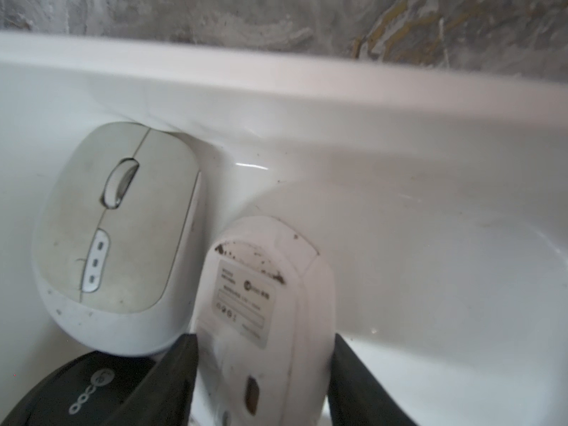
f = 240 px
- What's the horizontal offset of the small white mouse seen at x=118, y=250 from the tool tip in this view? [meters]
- Best guess: 0.053 m to the left.
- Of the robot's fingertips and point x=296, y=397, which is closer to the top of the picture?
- The robot's fingertips are closer to the top edge than point x=296, y=397.
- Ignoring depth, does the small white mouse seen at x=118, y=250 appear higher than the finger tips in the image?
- Yes.
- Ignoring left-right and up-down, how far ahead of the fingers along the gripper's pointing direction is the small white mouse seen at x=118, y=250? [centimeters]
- About 0.8 cm along the axis.
